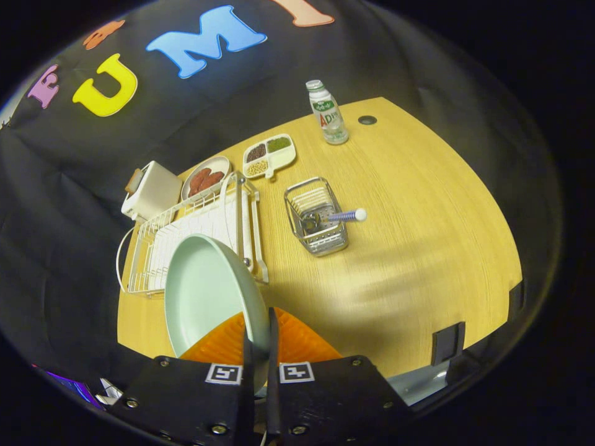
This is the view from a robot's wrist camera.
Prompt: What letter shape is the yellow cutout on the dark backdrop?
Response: The letter U

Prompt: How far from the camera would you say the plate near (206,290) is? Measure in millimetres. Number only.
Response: 192

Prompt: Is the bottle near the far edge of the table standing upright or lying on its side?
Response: It is standing upright.

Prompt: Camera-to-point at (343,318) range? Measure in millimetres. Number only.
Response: 265

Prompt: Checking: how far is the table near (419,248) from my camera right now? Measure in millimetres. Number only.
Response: 282

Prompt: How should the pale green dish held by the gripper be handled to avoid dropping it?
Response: Keep a firm, steady grip on its rim and lower it gently before letting go.

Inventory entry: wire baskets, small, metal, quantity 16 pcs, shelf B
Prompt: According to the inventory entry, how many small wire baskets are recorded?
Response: 16 pcs

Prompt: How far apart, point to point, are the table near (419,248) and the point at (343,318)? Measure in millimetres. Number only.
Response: 172

